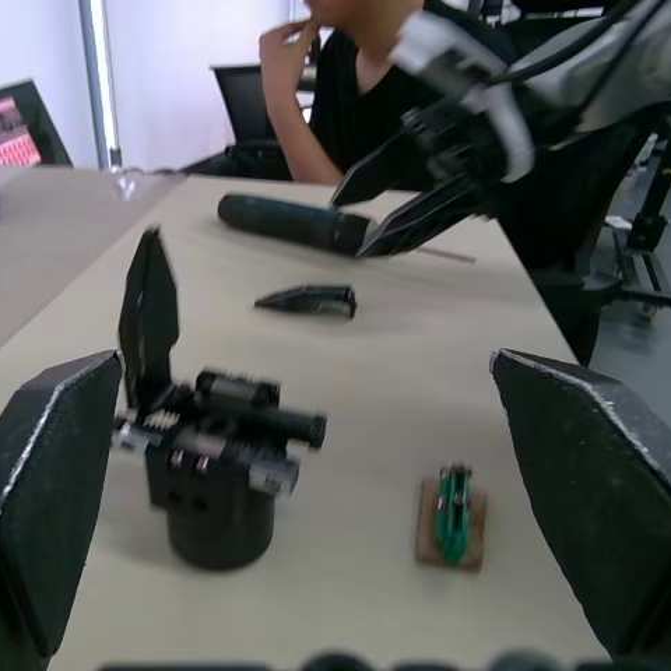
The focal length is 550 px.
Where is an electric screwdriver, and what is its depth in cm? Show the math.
Location: (294, 224)
Edges: (288, 242), (297, 203)
Size in pixels = √((297 − 288)² + (242 − 203)²) = 40 px
Physical size ≈ 3.9 cm
Distance from the camera = focal length × physical size ÷ size in pixels = 550 × 3.9 ÷ 40 = 53.6 cm
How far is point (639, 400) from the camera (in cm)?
7.3
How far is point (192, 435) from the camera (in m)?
0.203
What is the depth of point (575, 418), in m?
0.075
